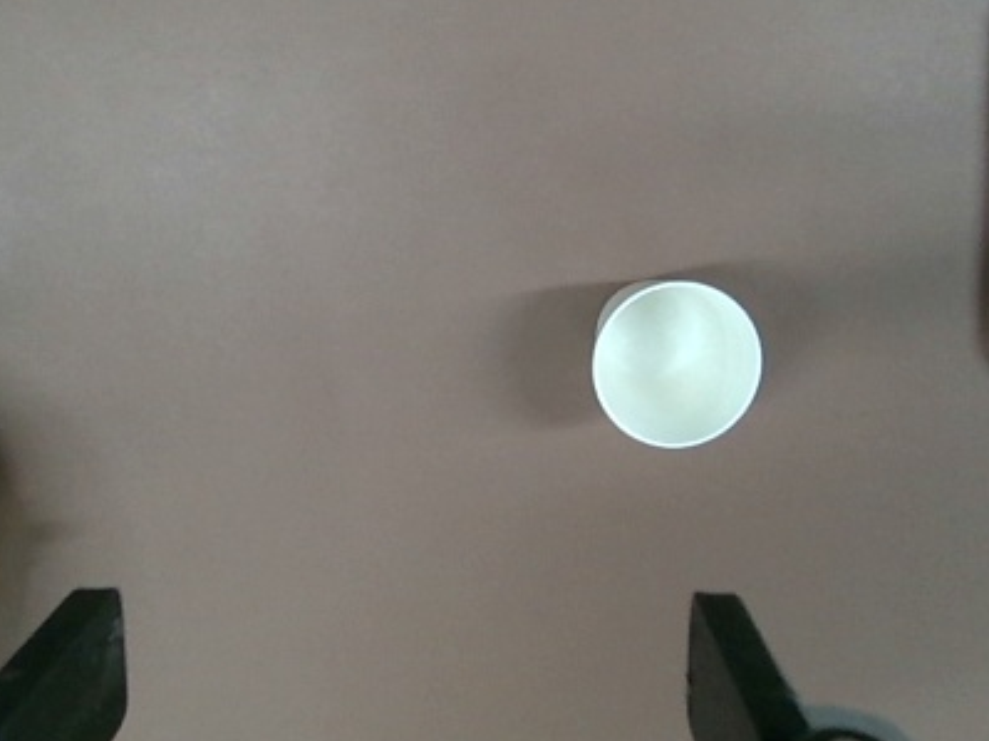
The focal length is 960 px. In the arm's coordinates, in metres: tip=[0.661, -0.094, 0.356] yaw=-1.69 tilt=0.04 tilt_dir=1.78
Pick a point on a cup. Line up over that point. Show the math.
Cup: pixel (675, 358)
Spot straight below the gripper: (473, 327)
Offset right in the image ≈ 0.108 m
Offset up in the image ≈ -0.017 m
Image right, in the arm's axes = (cos(yaw), sin(yaw)) = (cos(-1.69), sin(-1.69)) = (-0.119, -0.993)
Image up, in the arm's axes = (-sin(yaw), cos(yaw)) = (0.993, -0.119)
Move = offset right × image right + offset up × image up = 0.108 × (-0.119, -0.993) + (-0.017) × (0.993, -0.119) = (-0.030, -0.105) m
Target = tip + move = (0.661, -0.094) + (-0.030, -0.105) = (0.631, -0.199) m
Length of the move = √((-0.030)² + (-0.105)²) = 0.109 m
Already lined up (within 0.02 m)? 0.109 ≥ 0.02, so no
